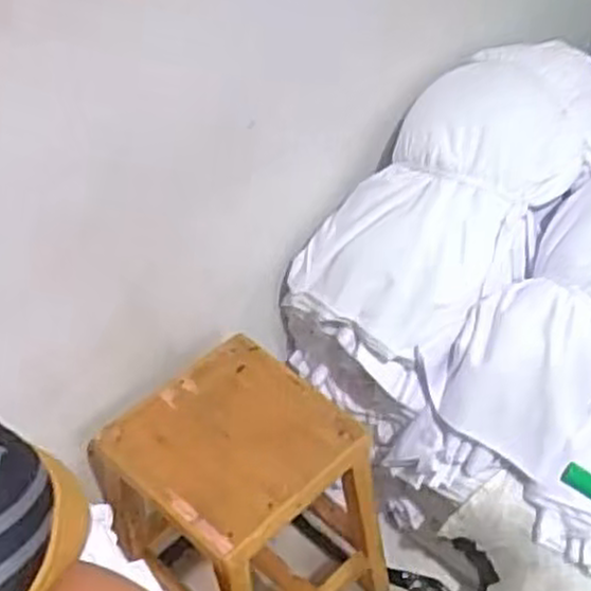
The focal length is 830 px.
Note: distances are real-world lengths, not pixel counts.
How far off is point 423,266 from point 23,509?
102.7 centimetres

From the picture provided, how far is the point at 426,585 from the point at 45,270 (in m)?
0.934

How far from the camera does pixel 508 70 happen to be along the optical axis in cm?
136.8

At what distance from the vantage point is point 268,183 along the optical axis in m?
1.365

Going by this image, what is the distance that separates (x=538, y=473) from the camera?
124.1 cm

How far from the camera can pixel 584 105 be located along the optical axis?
1348 millimetres

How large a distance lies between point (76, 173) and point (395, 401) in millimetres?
659

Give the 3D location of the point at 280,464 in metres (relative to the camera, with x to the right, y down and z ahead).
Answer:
(-0.021, 0.235, 1.138)

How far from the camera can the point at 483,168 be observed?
4.202ft

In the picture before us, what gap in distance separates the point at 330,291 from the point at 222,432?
0.288 m

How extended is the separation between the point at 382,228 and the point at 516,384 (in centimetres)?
32.4

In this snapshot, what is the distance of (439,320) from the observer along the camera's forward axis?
1.289 meters

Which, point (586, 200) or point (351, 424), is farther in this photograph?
point (586, 200)

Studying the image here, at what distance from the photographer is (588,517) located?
122.3 centimetres

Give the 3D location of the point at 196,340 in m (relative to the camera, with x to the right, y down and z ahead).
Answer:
(-0.150, 0.070, 1.275)

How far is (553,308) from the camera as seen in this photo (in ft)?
3.937

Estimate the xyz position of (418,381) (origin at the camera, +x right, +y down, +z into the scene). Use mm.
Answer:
(198, 139, 1313)

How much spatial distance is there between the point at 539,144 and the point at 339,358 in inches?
18.84

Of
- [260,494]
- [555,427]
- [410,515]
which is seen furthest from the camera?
[410,515]

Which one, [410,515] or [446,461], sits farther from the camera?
[410,515]

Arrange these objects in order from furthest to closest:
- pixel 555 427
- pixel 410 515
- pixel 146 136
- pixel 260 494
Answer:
pixel 410 515 > pixel 555 427 > pixel 260 494 > pixel 146 136

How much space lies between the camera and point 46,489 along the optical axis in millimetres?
333

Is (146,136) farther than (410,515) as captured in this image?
No
